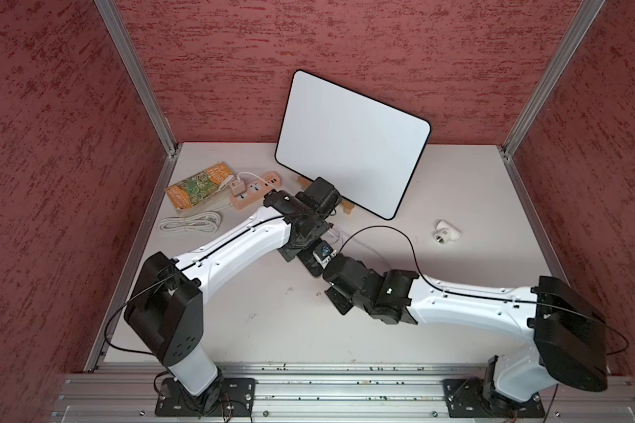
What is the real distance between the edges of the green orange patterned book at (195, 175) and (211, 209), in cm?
13.4
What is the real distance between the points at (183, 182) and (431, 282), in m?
0.829
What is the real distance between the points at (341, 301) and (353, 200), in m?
0.352
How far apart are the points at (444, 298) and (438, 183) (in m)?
0.663
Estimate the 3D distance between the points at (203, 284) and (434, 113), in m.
0.952
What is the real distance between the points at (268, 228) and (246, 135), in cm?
74.9
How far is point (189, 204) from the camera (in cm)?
103.6
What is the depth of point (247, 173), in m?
0.997
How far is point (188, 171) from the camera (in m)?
1.154
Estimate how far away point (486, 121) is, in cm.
119.2
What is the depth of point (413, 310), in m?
0.547
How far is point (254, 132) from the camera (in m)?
1.227
